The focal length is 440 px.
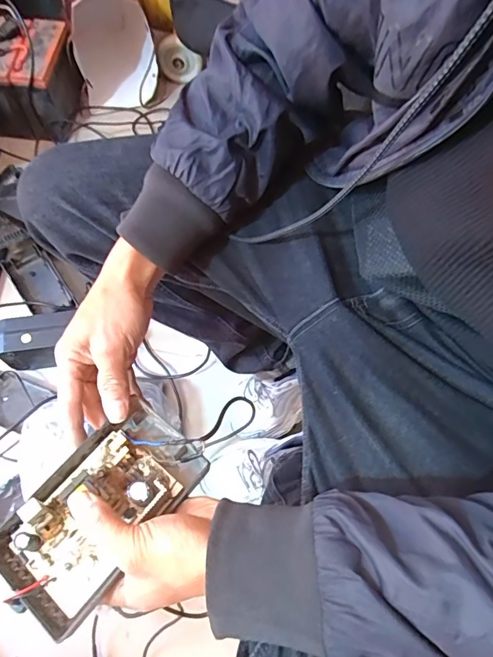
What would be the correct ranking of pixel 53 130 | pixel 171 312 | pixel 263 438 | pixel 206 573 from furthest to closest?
pixel 53 130 → pixel 263 438 → pixel 171 312 → pixel 206 573

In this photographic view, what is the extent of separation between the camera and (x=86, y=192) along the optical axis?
431 millimetres

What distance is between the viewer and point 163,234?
1.240 feet

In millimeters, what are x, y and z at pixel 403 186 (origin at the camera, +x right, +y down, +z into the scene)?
(106, -97, 315)

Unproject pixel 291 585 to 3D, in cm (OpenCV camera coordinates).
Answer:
(2.7, 15.9, 27.1)

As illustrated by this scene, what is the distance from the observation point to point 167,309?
0.582m

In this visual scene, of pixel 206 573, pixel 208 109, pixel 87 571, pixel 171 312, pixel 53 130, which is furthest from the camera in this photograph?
pixel 53 130

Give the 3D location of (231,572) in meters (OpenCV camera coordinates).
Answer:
(-0.011, 0.159, 0.281)

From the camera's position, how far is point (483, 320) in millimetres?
324

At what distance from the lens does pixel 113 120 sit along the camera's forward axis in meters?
1.026

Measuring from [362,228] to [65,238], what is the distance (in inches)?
11.63

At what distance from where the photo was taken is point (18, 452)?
0.700 m

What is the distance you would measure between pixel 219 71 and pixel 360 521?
1.140 feet

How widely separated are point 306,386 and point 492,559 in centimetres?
19.1

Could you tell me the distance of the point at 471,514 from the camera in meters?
0.279

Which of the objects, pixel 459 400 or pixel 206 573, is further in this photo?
pixel 459 400

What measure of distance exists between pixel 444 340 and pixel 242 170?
0.732 feet

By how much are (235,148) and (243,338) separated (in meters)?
0.285

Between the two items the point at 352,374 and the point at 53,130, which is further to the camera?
the point at 53,130

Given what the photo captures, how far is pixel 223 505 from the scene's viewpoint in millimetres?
328

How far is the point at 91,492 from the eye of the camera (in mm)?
323

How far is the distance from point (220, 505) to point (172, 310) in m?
0.313

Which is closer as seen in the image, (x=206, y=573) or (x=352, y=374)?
(x=206, y=573)
